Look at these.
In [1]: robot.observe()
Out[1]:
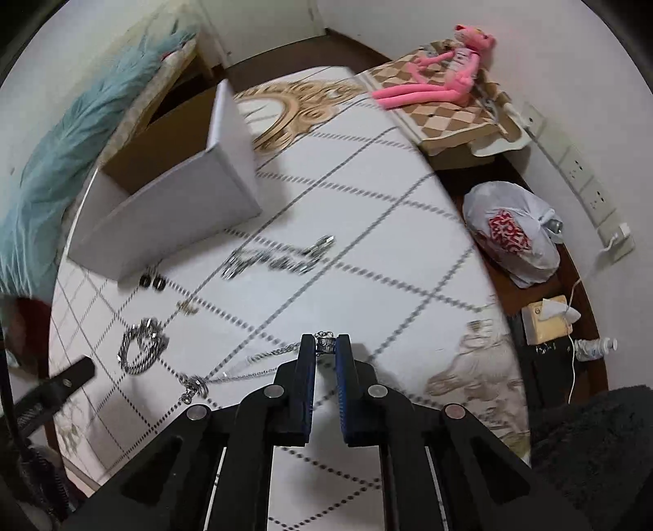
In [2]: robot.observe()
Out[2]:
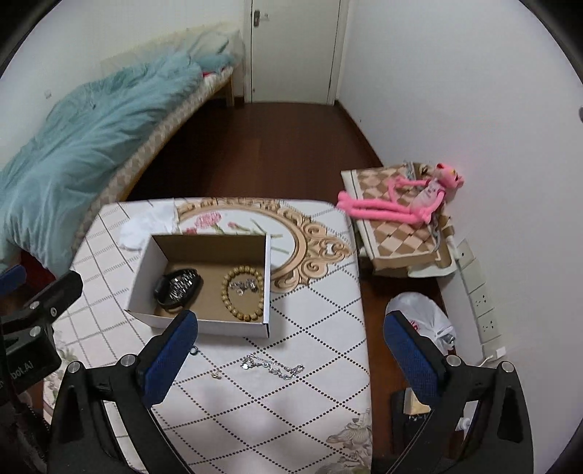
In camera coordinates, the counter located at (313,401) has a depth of 23 cm.
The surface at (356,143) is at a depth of 152 cm.
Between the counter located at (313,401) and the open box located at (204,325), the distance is 16 cm.
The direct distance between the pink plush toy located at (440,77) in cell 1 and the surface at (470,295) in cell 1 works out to 81 cm.
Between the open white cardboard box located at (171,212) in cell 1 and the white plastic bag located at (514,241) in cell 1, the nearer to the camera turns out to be the open white cardboard box.
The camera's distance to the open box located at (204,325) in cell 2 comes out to 24 cm.
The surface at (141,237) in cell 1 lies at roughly 16 cm from the camera.
